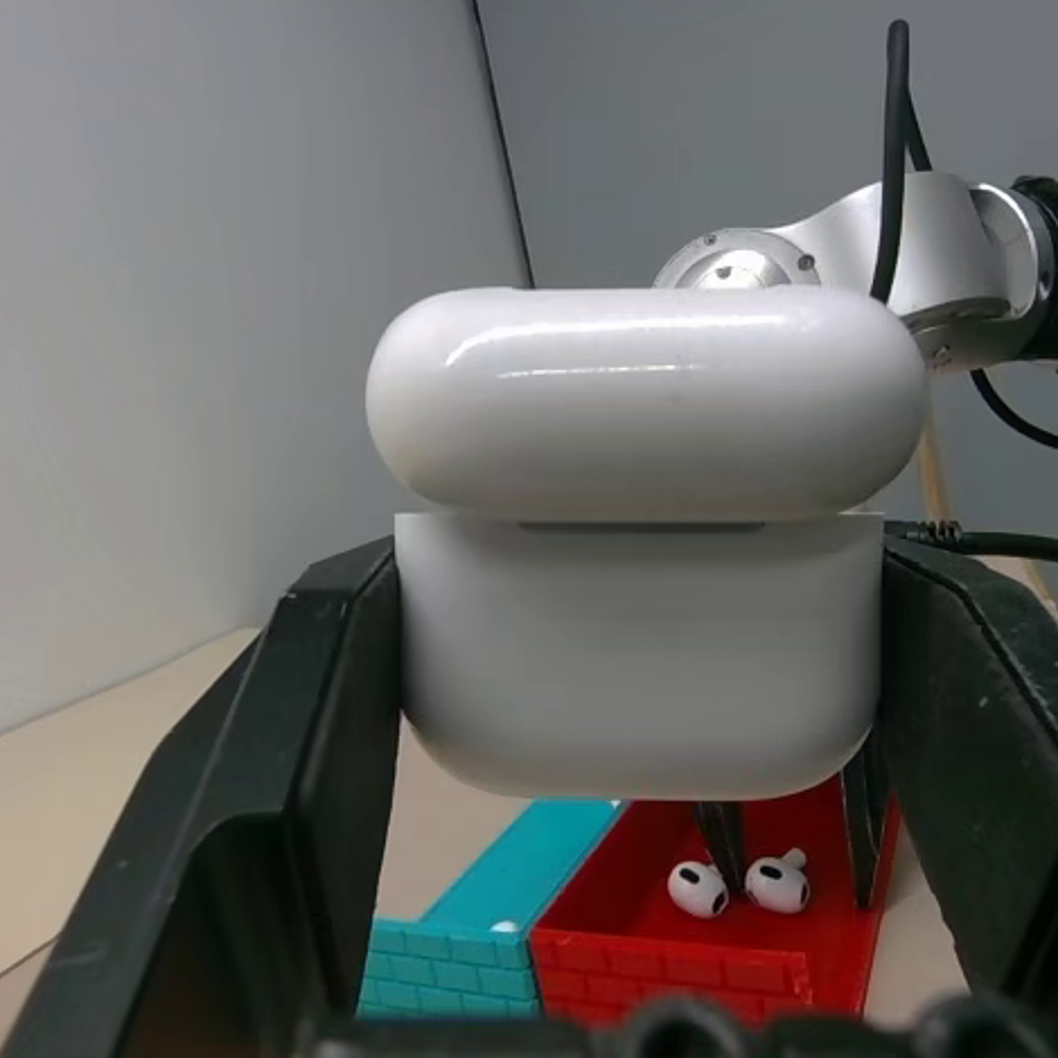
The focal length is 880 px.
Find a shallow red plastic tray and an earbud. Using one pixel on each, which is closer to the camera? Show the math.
Shallow red plastic tray: pixel (610, 944), depth ≈ 21.2 cm
Earbud: pixel (695, 887), depth ≈ 26.7 cm
Comparison: 21.2 < 26.7
Closer: shallow red plastic tray
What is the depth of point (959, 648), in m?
0.07
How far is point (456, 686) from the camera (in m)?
0.09
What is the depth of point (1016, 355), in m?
0.31
